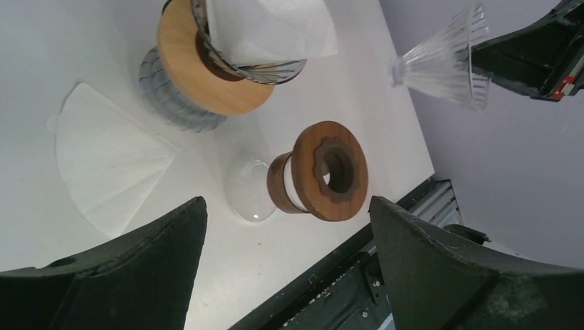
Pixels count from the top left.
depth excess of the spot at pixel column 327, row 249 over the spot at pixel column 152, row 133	13.5 cm.
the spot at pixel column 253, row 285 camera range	38.3 cm.
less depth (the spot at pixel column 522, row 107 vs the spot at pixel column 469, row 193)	The spot at pixel column 522, row 107.
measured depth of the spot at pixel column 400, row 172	64.2 cm.
